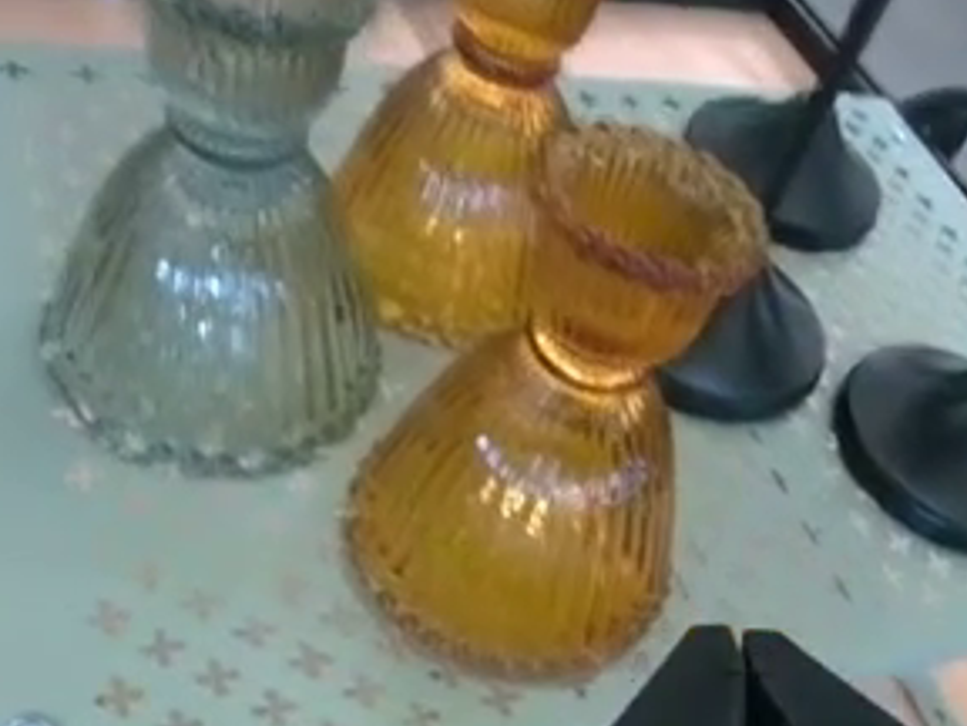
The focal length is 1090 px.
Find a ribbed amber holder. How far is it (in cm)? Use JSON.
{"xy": [512, 492], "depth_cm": 19.5}
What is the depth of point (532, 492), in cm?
19.5
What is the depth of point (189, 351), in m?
0.203
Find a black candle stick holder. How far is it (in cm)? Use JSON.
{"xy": [743, 378], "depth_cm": 26.9}
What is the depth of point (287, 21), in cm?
17.1
